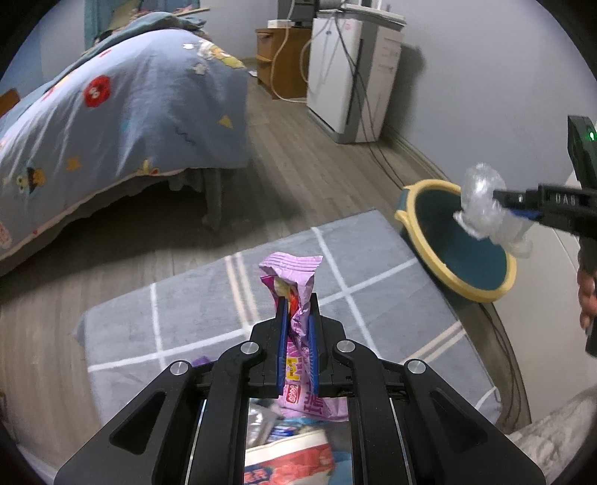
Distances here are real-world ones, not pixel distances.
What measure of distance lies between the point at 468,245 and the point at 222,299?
0.521m

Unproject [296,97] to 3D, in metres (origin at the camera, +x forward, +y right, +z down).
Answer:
(1.283, -0.017, -0.975)

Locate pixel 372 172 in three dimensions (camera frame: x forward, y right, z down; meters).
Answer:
(0.833, 0.283, -0.290)

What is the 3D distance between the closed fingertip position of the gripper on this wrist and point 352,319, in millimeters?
162

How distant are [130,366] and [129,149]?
1.396ft

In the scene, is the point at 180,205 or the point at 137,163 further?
the point at 180,205

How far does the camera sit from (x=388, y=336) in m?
0.255

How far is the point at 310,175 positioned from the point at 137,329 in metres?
0.707

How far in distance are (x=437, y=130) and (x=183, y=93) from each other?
2.859ft

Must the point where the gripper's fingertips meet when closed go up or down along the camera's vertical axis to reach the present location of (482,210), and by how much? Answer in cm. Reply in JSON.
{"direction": "up", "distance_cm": 7.0}

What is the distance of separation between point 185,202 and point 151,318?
0.525 meters

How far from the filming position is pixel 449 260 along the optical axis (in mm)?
498

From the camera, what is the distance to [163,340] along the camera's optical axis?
23.3 cm

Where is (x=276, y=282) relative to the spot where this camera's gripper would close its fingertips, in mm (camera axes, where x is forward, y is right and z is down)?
(12, -14, -12)

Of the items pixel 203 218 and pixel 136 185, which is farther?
pixel 203 218

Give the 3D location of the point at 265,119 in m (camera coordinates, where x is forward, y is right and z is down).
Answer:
(1.056, -0.178, -0.659)

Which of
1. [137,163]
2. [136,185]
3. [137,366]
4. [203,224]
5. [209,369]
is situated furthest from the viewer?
[203,224]

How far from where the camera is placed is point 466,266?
44.4cm

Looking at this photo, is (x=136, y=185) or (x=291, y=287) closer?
(x=291, y=287)

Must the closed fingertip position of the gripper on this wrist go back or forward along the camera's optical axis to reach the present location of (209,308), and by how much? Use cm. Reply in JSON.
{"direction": "forward", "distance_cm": 13.4}

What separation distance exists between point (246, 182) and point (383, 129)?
0.733 m

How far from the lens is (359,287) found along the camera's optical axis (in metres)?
0.292

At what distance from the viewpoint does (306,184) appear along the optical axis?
757 mm

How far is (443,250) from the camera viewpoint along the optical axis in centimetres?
50.5

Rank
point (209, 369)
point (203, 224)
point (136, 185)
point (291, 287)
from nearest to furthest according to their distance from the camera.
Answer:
point (209, 369), point (291, 287), point (136, 185), point (203, 224)

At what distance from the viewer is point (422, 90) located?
0.674 metres

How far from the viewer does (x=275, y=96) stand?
124.7 cm
